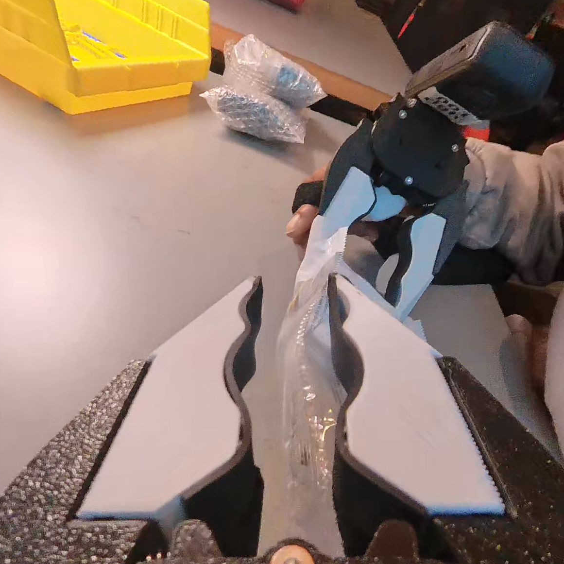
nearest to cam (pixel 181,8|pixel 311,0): Pixel 181,8.
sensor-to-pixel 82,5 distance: 580 mm.
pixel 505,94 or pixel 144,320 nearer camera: Pixel 505,94.
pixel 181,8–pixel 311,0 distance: 835 mm.
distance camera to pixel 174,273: 295 mm.
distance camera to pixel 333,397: 179 mm.
